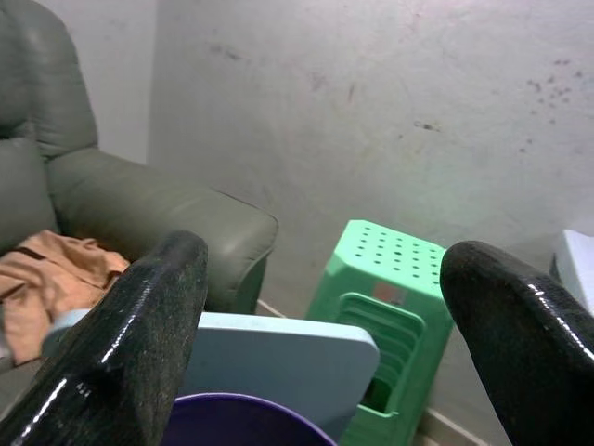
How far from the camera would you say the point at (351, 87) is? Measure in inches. 39.7 in, roughly.
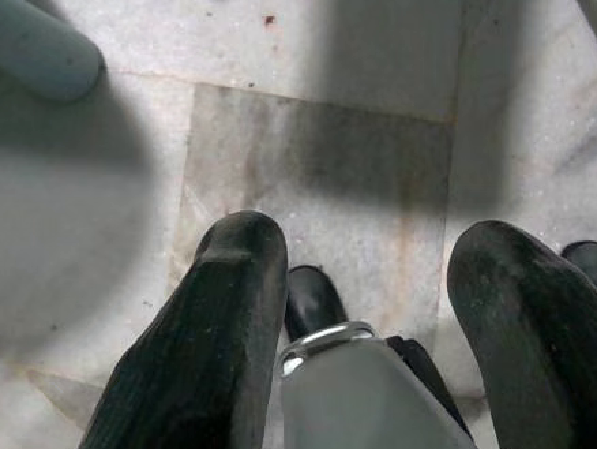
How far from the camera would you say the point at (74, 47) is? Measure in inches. 23.6 in, roughly.
